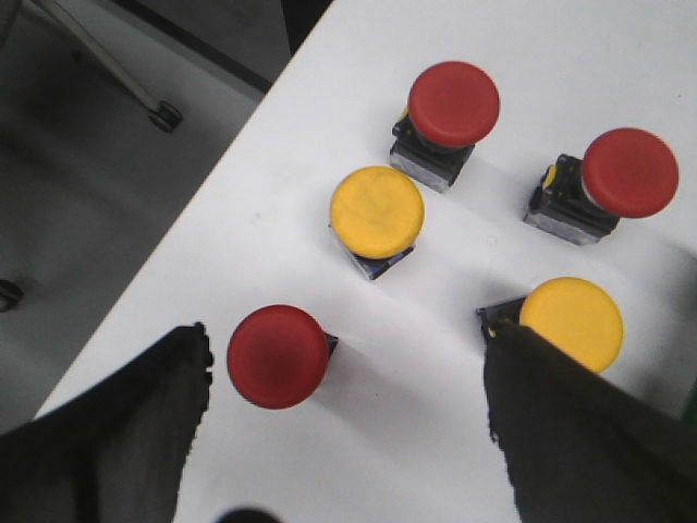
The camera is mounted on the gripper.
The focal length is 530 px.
Could you tell me the width of the yellow button seen at column 376, row 211 (meters)? Format: JSON
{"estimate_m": 0.037}
Let me check the distance from the yellow button seen at column 376, row 211 to the red button seen at column 630, row 168. Answer in meters. Format: JSON
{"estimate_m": 0.104}
